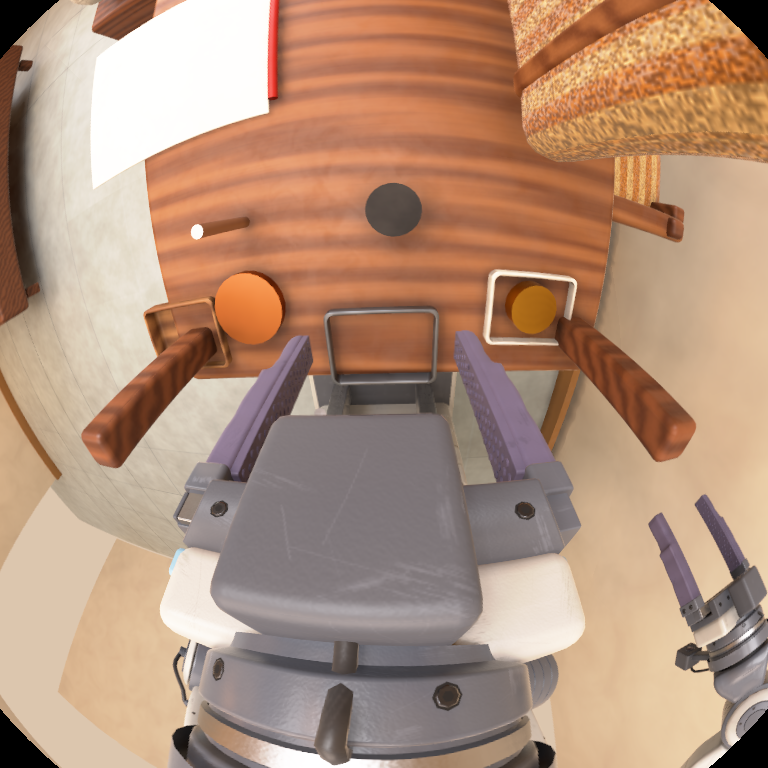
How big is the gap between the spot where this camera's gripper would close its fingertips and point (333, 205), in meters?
0.273

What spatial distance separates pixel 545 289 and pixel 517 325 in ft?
0.216

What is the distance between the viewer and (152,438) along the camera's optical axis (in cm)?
167.5

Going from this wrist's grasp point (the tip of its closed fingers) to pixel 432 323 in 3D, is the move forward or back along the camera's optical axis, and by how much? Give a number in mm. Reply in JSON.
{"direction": "forward", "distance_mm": 257}

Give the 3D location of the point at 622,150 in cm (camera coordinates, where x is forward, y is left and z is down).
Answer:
(11.3, -15.9, -15.6)

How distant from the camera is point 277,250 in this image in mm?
367

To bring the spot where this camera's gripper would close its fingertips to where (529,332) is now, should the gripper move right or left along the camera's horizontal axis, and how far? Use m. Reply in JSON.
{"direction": "right", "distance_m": 0.209}

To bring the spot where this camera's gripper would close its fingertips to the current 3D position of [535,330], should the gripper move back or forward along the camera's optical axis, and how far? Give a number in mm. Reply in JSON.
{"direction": "forward", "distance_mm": 226}

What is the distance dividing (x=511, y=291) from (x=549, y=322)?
0.072 metres

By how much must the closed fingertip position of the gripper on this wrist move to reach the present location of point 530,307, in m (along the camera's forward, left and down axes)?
(0.208, -0.203, -0.084)

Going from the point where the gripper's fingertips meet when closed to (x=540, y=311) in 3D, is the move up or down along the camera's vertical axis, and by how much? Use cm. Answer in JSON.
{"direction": "up", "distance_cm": 8.0}

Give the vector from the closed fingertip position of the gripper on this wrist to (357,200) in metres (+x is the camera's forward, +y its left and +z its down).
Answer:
(0.166, 0.032, -0.210)

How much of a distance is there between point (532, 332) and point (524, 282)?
0.072m

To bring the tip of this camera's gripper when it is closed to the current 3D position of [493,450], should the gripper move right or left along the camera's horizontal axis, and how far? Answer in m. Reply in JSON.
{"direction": "right", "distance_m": 0.039}

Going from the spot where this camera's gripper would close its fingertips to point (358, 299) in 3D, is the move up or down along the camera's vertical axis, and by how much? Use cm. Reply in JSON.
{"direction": "up", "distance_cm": 9.5}

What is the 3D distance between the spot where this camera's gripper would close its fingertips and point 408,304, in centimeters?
26.0

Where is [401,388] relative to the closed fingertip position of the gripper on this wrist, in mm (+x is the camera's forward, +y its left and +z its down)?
(971, -67, 38)

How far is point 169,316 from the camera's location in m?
0.430

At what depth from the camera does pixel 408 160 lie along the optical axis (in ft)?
0.993

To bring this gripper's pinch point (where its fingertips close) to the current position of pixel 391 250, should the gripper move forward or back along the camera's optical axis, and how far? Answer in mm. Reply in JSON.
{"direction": "forward", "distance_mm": 201}
